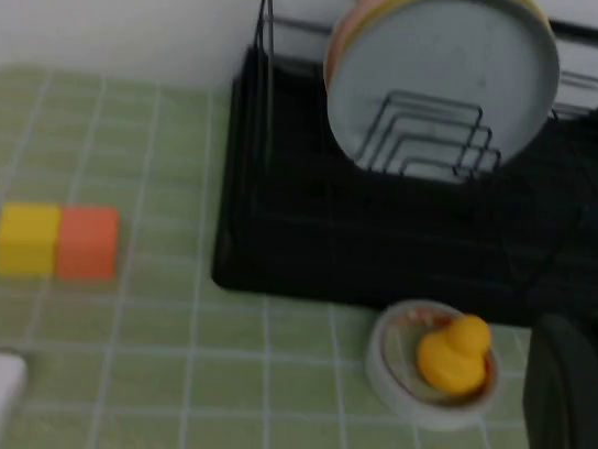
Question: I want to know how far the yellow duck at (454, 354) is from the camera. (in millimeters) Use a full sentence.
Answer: The yellow duck at (454, 354) lies at roughly 472 mm from the camera.

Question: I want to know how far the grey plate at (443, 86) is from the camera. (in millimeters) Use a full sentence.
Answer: The grey plate at (443, 86) lies at roughly 561 mm from the camera.

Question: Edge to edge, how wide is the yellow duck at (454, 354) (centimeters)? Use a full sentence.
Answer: The yellow duck at (454, 354) is approximately 5.0 cm in width.

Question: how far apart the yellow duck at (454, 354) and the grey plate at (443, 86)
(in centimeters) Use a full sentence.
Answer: distance from the yellow duck at (454, 354) to the grey plate at (443, 86) is roughly 22.4 cm

